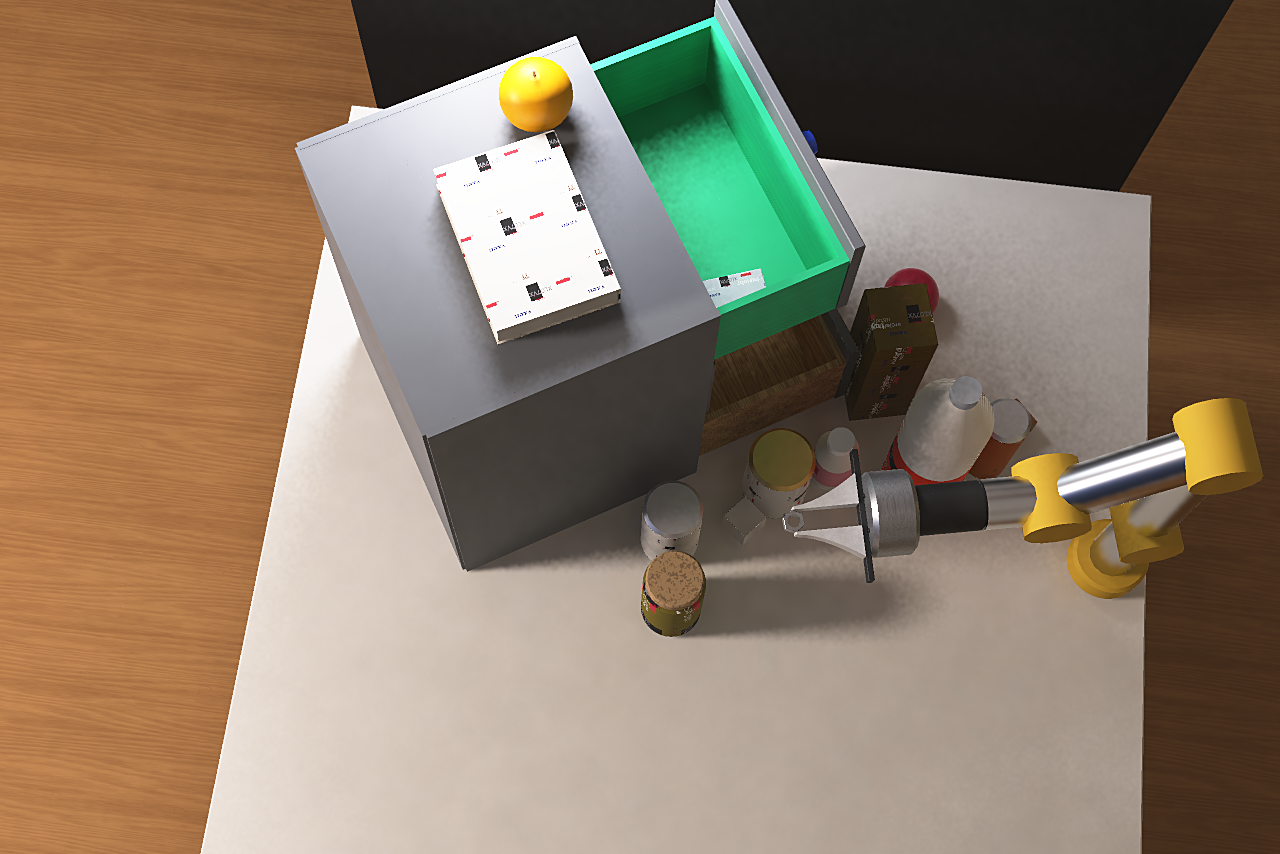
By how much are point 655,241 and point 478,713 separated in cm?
60.4

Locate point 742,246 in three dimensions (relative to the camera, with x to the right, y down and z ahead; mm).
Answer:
(105, -185, 1731)

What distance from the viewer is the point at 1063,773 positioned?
1.86 meters

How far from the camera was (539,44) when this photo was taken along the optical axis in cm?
214.3

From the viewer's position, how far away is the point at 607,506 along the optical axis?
1935 mm

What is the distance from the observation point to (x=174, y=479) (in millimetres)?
2611

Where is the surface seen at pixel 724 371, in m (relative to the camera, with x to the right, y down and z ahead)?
(0.100, -0.066, 2.001)

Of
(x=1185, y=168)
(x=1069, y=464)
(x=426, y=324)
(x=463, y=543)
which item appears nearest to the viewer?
(x=426, y=324)

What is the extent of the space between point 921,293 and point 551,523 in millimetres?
482

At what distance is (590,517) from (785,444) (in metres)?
0.25

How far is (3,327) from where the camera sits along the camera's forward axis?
2693 mm

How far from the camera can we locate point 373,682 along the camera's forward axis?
1.88 metres

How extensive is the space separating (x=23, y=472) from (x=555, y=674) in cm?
114.3

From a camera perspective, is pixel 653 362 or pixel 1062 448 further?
pixel 1062 448

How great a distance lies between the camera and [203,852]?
181.1 centimetres

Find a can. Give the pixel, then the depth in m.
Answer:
[671,519], 1.821 m

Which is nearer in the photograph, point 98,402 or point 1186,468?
point 1186,468

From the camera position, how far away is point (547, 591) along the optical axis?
1.92 metres
